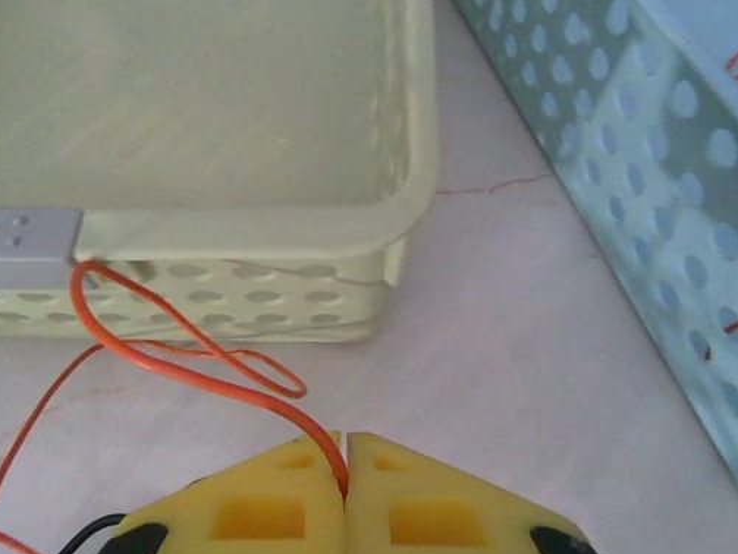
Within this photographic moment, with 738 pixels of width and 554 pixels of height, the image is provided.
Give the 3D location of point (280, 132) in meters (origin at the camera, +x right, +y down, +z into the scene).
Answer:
(-0.033, -0.054, 0.211)

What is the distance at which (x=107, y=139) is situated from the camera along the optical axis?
0.209m

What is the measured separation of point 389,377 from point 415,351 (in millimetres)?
12

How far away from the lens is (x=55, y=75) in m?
0.224

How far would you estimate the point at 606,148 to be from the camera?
16.6 centimetres

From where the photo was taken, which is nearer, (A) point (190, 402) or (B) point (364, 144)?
(A) point (190, 402)

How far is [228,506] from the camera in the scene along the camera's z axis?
0.231 feet

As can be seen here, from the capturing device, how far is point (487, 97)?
224 mm

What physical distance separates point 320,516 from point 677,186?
11.9 cm

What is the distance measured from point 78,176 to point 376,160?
108mm

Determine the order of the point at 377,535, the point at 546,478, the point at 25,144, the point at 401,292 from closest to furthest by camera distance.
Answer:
the point at 377,535 → the point at 546,478 → the point at 401,292 → the point at 25,144

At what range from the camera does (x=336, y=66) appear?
226mm

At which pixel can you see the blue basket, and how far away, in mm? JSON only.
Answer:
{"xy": [636, 154], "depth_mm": 153}

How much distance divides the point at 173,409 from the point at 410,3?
0.127m

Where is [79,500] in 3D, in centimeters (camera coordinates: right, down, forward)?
(-7.9, 6.2, 15.6)

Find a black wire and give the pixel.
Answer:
[78, 538]

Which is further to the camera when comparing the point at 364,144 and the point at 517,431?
the point at 364,144

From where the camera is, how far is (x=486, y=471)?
0.162 m

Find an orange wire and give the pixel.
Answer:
[327,450]

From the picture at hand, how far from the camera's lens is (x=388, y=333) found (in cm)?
17.9
